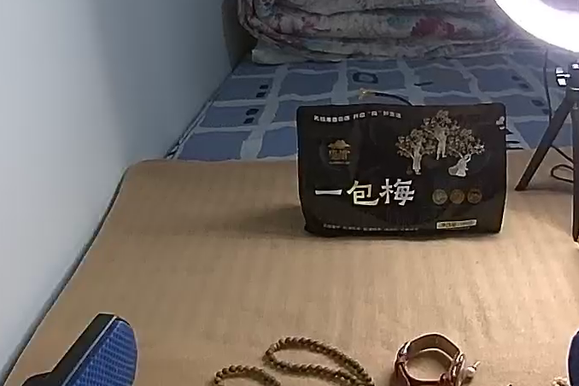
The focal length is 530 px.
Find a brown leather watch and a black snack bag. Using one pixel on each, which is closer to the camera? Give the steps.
Brown leather watch: at (428, 345), depth ≈ 44.1 cm
Black snack bag: at (376, 168), depth ≈ 59.1 cm
Depths: 44.1 < 59.1
Closer: brown leather watch
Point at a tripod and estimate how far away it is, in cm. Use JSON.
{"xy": [575, 102], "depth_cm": 57.7}
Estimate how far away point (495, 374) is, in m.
0.41
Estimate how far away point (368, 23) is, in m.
1.29
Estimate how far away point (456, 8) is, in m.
1.28
